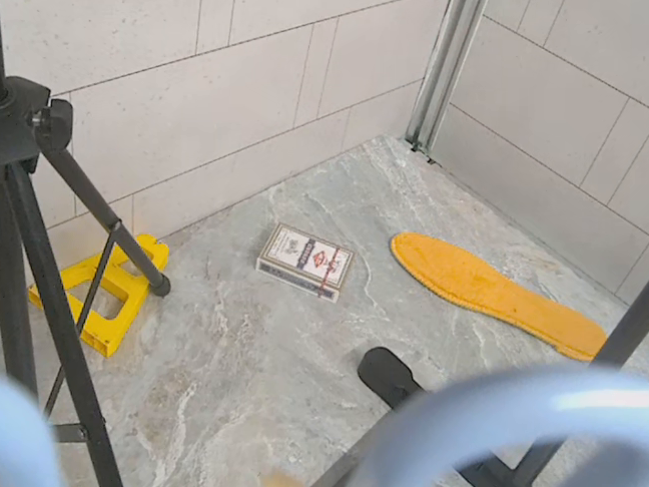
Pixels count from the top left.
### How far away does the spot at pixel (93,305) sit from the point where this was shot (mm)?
606mm.

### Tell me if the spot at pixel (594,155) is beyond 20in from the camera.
Yes.

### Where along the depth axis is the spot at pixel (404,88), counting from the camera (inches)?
35in.

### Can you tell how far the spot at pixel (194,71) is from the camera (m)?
0.60m.

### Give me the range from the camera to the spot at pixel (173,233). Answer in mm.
701mm.

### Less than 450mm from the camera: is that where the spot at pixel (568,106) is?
No.

